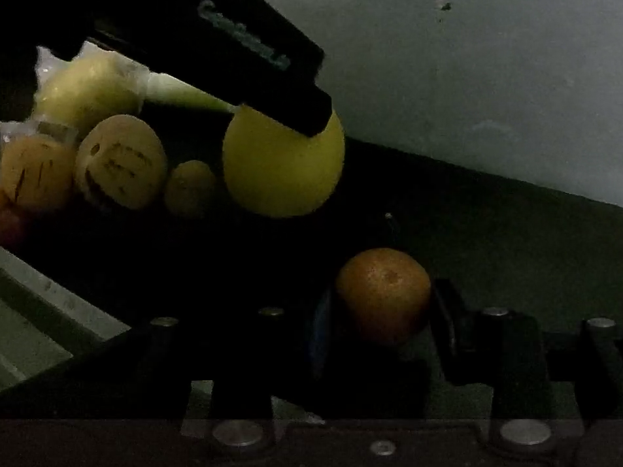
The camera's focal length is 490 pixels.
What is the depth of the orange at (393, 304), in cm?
14.6
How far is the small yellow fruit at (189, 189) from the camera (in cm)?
23.7
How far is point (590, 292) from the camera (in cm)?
20.3
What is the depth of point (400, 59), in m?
0.256
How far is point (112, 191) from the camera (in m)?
0.199
